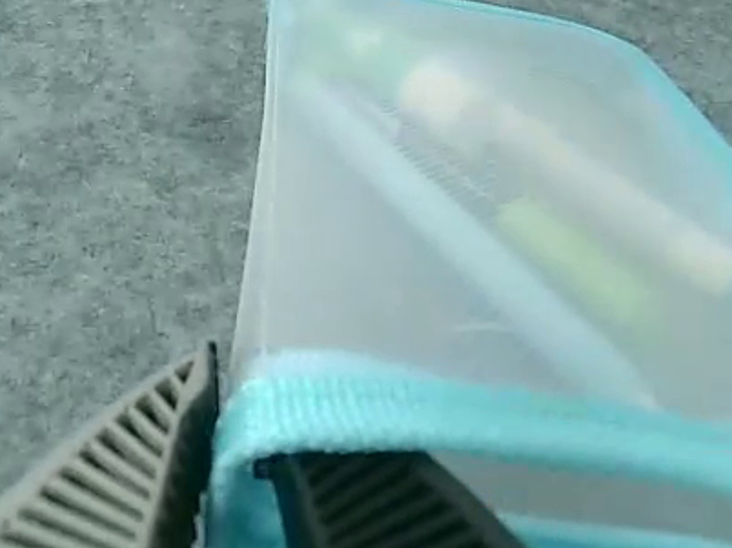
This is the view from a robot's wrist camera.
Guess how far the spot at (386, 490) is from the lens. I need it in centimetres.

9.7

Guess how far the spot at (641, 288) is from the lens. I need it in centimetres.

22.1

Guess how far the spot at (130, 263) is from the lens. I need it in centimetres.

21.6

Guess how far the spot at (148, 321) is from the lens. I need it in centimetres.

20.7

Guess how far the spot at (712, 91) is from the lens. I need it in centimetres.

30.3

